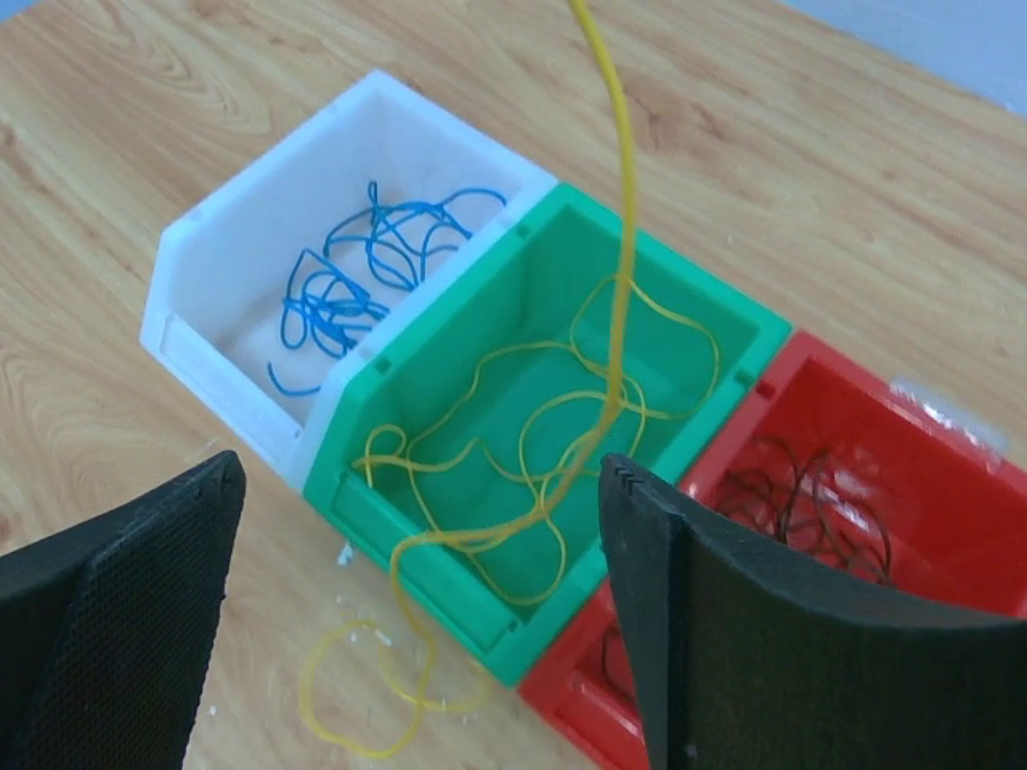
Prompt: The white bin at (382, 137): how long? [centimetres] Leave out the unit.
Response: 18.3

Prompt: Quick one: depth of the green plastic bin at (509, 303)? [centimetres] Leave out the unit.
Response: 33.1

